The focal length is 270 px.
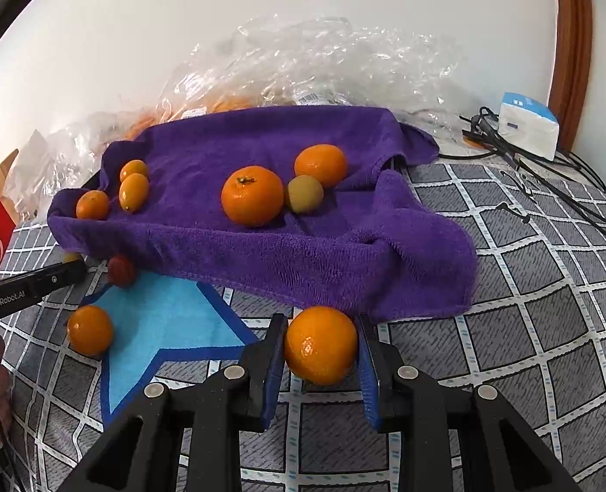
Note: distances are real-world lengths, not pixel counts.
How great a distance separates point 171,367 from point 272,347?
0.076 metres

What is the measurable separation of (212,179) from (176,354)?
6.48 inches

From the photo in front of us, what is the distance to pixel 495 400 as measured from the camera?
0.171ft

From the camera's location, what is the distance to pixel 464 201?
180 mm

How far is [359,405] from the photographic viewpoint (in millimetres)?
100

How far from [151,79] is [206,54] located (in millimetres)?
161

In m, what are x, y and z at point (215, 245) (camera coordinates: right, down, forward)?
(-0.046, -0.001, 0.136)

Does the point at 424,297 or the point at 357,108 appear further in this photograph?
the point at 357,108

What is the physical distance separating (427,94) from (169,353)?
400mm

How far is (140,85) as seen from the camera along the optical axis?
38.9cm

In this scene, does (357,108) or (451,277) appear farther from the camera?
(357,108)

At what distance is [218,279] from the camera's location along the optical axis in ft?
0.498

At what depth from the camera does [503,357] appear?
0.321ft

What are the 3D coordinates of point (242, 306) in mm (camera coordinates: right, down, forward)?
(-34, 34, 145)

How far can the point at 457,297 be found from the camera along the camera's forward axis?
0.400 feet

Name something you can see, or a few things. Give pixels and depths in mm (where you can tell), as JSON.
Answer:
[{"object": "loose orange", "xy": [90, 330]}, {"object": "star", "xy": [158, 318], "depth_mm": 145}, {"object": "towel", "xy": [271, 254], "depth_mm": 127}, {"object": "green fruit", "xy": [304, 194], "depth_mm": 172}]

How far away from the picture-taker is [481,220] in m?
0.163

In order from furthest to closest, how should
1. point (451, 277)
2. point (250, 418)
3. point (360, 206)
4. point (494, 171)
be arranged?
point (494, 171) → point (360, 206) → point (451, 277) → point (250, 418)
